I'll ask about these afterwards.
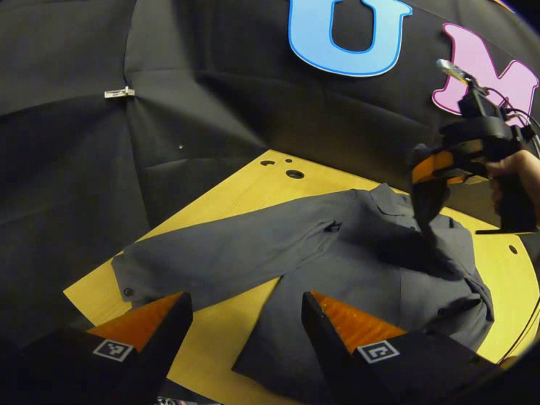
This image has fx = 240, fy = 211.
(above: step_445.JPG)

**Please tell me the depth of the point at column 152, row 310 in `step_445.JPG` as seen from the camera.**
That's 11.5 cm.

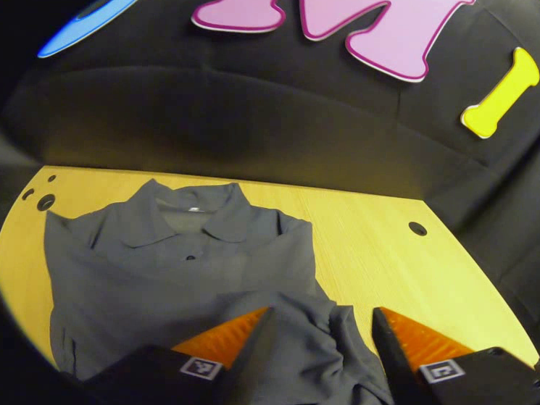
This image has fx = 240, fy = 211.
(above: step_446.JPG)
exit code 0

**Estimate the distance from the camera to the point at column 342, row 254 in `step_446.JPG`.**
37.8 cm from the camera.

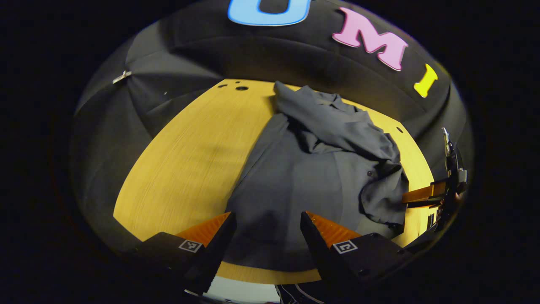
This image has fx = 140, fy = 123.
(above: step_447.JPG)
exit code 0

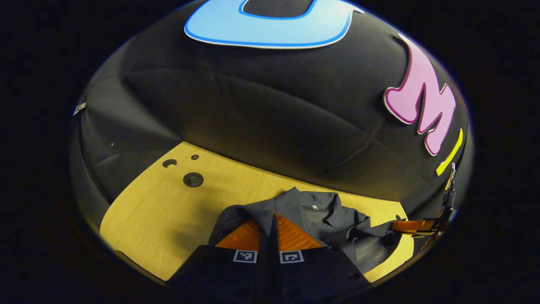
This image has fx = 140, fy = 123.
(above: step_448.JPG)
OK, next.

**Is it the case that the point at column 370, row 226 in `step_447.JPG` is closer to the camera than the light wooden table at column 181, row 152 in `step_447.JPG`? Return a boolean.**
True

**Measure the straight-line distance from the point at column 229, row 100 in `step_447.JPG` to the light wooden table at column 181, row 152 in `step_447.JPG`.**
About 28.1 cm apart.

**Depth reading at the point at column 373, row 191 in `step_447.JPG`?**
Somewhere near 19.7 cm.

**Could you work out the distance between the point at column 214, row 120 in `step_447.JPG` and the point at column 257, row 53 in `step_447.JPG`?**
Around 38.1 cm, point to point.

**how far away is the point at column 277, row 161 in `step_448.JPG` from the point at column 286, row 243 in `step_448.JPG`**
Estimated: 27.2 cm.

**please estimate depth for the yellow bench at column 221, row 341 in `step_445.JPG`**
Around 23.7 cm.

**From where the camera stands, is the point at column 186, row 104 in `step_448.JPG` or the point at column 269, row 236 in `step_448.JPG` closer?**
The nearer one is the point at column 269, row 236 in `step_448.JPG`.

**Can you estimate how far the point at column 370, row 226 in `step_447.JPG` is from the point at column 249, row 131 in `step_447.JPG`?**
Estimated: 35.9 cm.

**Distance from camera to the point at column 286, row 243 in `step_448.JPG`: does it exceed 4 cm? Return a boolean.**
True

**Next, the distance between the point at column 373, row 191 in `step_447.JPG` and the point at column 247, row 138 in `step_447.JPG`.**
The distance is about 30.0 cm.

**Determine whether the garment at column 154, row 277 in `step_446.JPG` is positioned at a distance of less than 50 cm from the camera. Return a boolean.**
True

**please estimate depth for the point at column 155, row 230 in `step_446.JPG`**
Roughly 34.2 cm from the viewpoint.

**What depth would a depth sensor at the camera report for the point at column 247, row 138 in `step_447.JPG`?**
30.1 cm.

